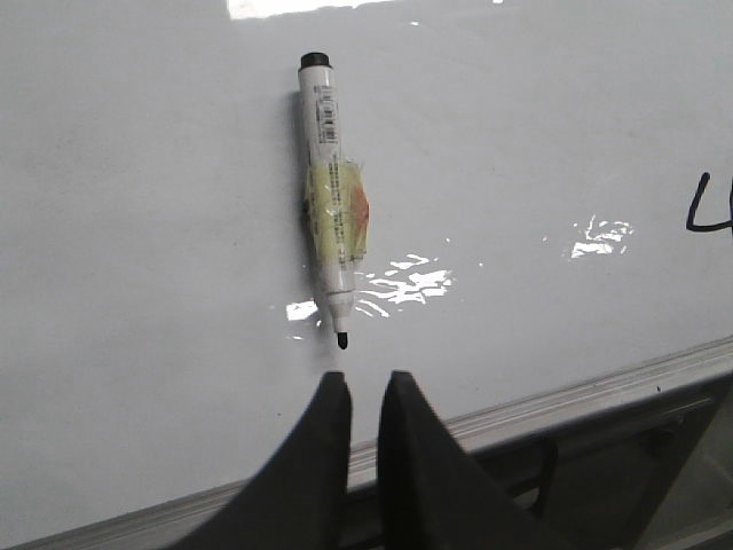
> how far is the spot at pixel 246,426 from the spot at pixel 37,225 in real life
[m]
Roughly 0.126 m in a straight line.
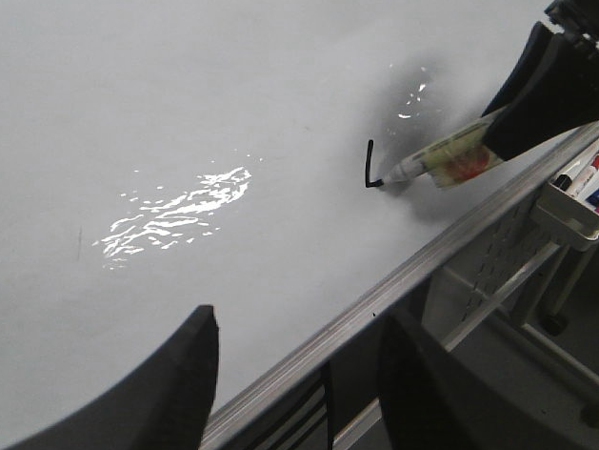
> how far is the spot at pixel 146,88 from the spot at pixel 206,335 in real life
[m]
Roughly 0.197 m in a straight line.
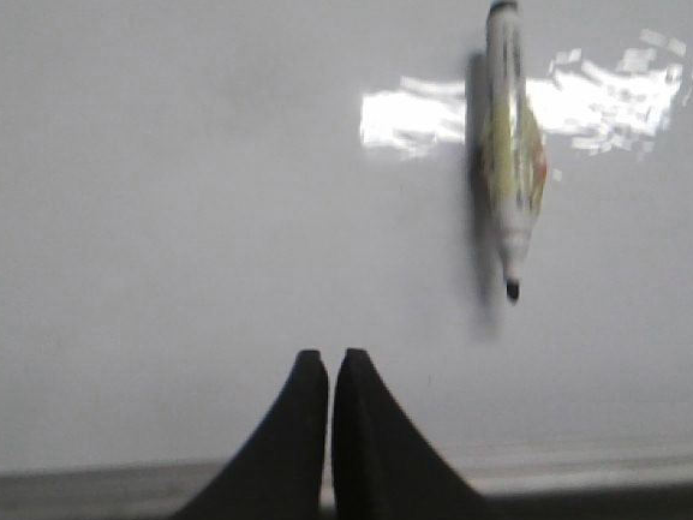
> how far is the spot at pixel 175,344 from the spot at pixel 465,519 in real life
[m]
Roughly 0.201 m in a straight line.
